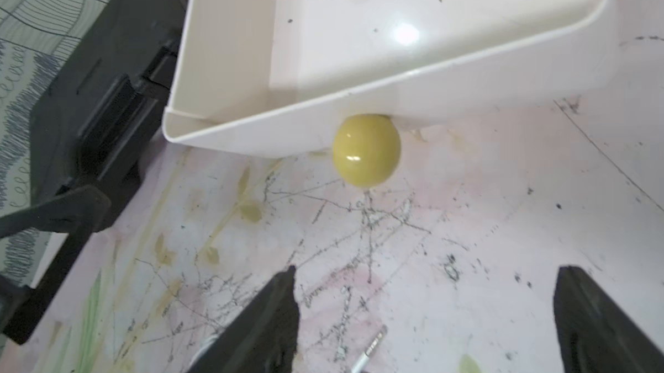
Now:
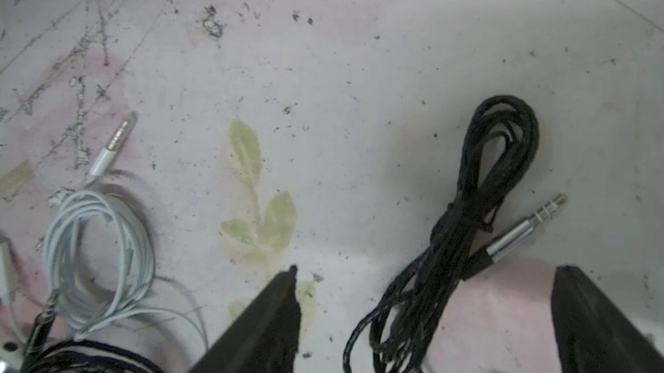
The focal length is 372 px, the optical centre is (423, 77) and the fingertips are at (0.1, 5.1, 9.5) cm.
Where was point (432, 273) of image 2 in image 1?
out of view
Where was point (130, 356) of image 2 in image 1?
out of view
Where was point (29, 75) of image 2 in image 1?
[313, 277]
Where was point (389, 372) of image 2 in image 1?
out of view
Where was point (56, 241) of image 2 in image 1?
out of view
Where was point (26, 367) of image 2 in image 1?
out of view
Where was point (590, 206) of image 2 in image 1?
out of view
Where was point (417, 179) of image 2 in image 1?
out of view
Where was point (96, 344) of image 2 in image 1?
out of view
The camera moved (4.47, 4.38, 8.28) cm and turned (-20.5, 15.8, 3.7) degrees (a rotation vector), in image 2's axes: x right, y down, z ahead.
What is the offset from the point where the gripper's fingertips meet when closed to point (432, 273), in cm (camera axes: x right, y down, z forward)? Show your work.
In image 1: out of view, so can't triangulate
Depth by eye ≈ 11.6 cm
Right of the camera ≈ 0.3 cm
Down from the camera ≈ 5.7 cm
Offset = (right, down, depth) − fingertips = (0.3, 5.7, 11.6) − (0.1, 5.1, 9.5) = (0.2, 0.6, 2.1) cm
Between the fingers? no
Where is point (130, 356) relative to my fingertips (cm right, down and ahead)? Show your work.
In image 1: out of view, so can't triangulate
Depth by eye ≈ 14.9 cm
Right of the camera ≈ -11.8 cm
Down from the camera ≈ 10.5 cm
Offset = (right, down, depth) − fingertips = (-11.8, 10.5, 14.9) − (0.1, 5.1, 9.5) = (-11.9, 5.4, 5.4) cm
Between the fingers? no
